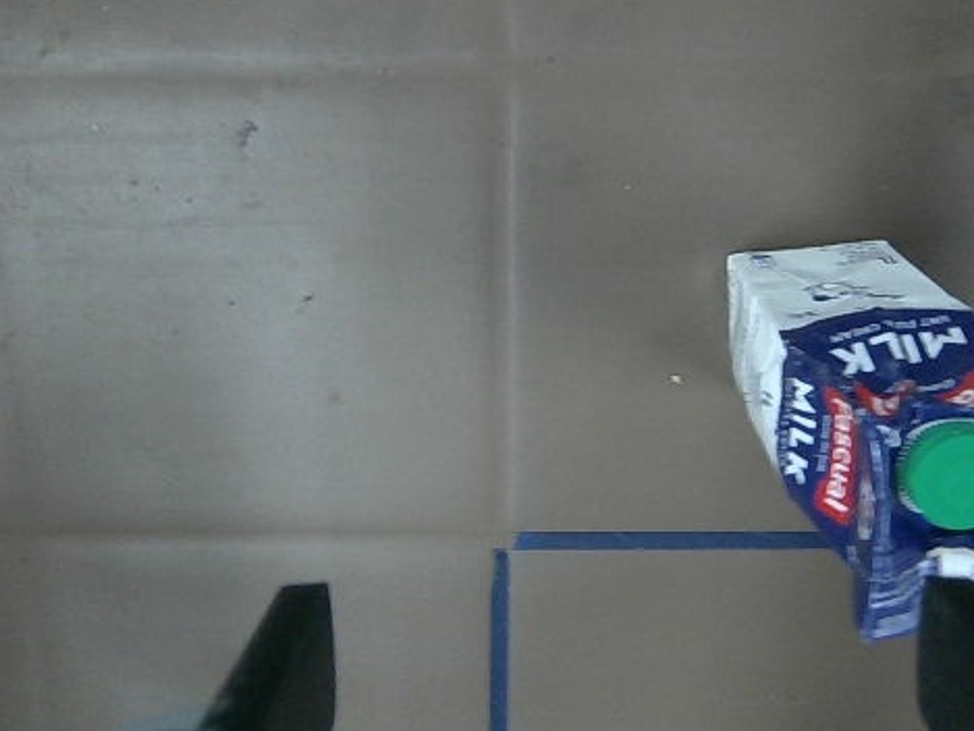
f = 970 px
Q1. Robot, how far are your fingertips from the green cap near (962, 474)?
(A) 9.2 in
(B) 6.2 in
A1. (B) 6.2 in

